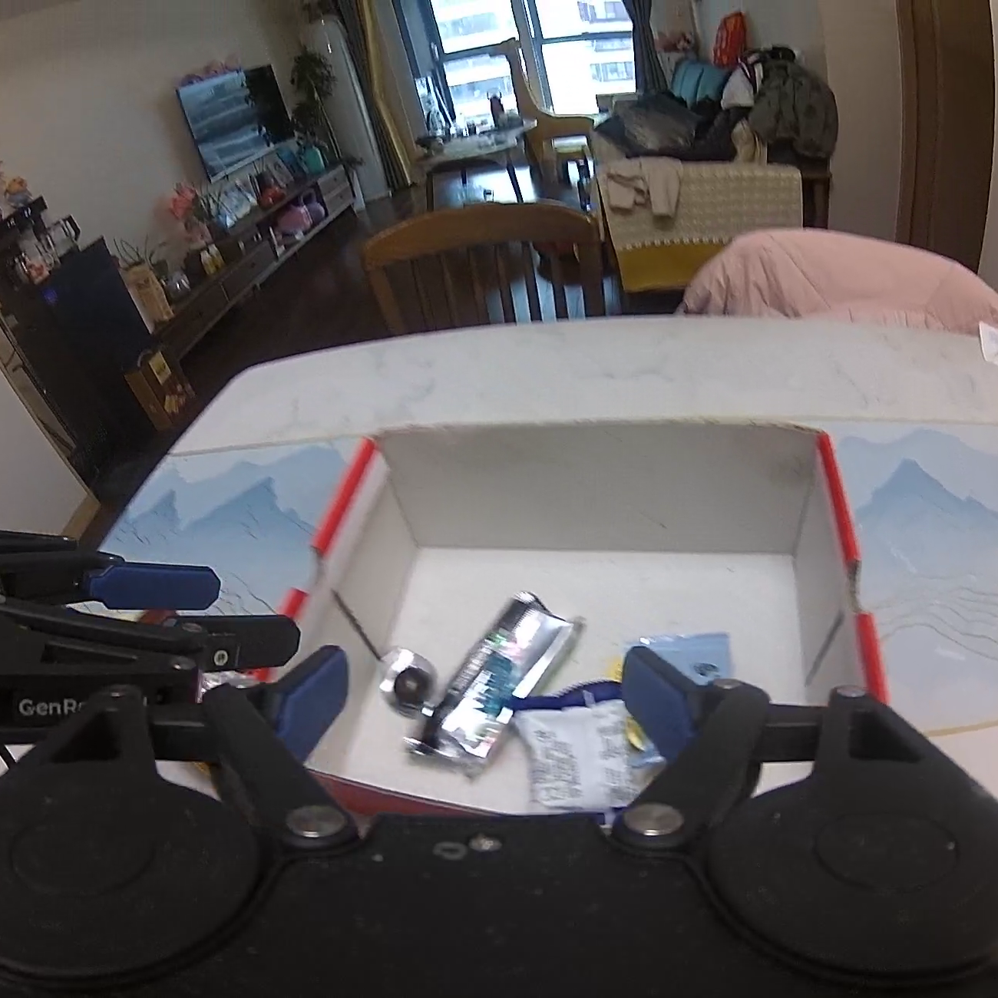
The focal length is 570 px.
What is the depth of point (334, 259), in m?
3.285
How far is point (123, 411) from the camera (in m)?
2.070
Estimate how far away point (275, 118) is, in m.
3.194
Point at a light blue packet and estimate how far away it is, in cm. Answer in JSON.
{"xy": [692, 653], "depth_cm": 30.5}
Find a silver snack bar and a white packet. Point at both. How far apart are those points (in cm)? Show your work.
Silver snack bar: pixel (500, 676), depth ≈ 31.8 cm
White packet: pixel (576, 757), depth ≈ 27.9 cm
Gap across the image ≈ 5.2 cm
Depth gap = 31.8 − 27.9 = 3.9 cm
Straight-line distance = √(gap across the image² + depth gap²) = √(5.2² + 3.9²) = 6.5 cm
